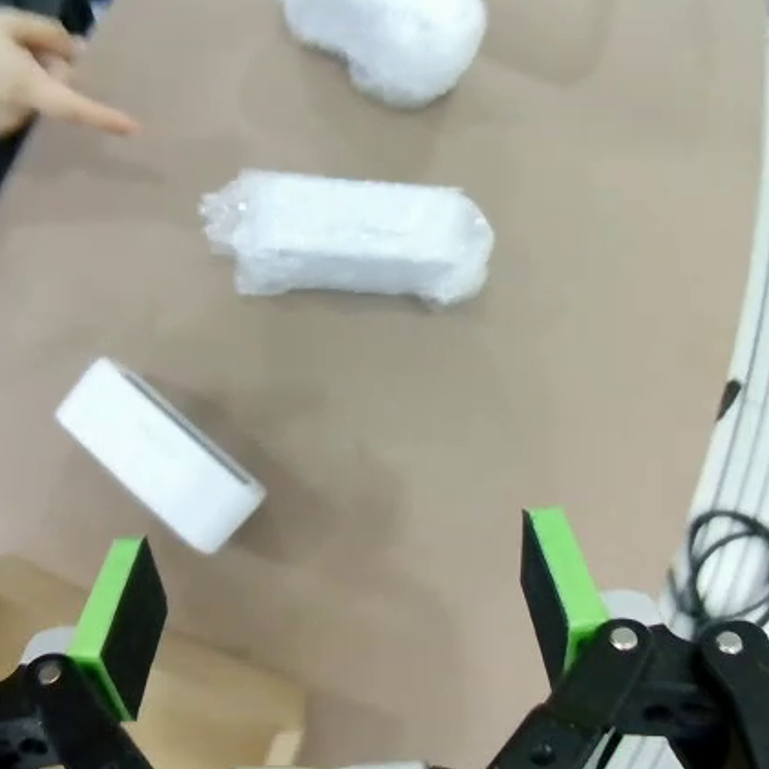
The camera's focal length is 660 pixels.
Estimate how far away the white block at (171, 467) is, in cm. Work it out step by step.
Actual size ≈ 13.3 cm
Edges: (77, 384), (239, 527)
Size in the image = √((239 − 77)² + (527 − 384)²) = 216 px
Distance = focal length × actual size / size in the image = 660 × 13.3 / 216 = 40.6 cm
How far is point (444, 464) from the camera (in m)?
0.456
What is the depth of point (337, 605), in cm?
44.2
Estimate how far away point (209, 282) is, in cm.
47.2
